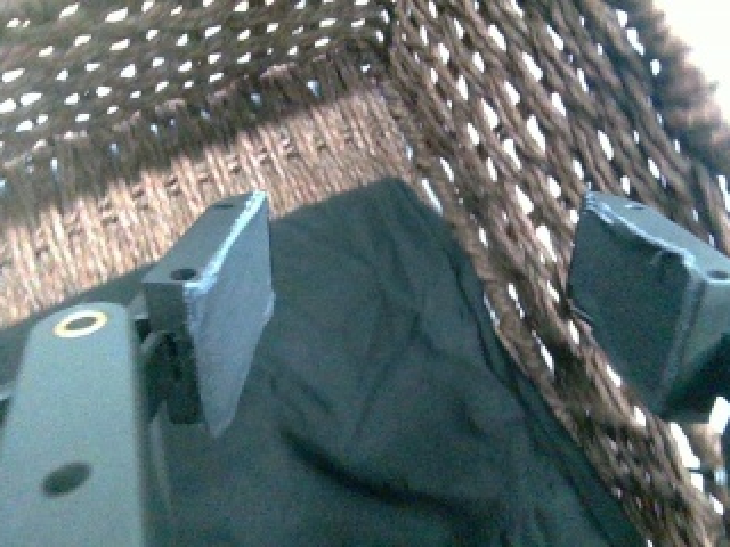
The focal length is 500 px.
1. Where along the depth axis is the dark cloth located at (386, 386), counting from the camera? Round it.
around 15 cm
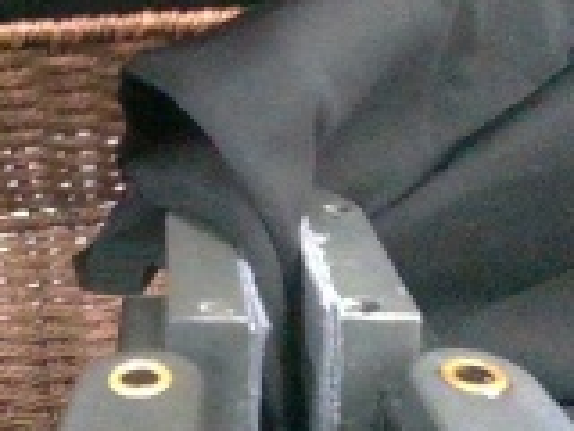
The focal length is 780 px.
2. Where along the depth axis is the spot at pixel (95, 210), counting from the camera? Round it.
around 38 cm
